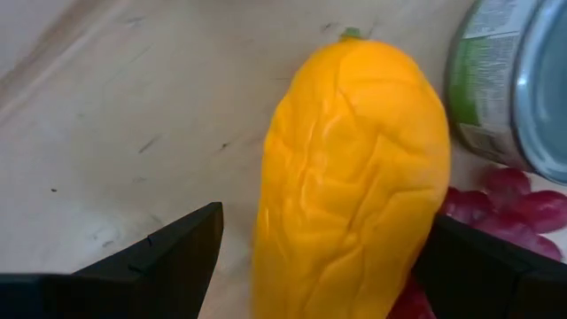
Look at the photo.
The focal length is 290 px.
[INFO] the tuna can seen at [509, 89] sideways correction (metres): right: 0.064
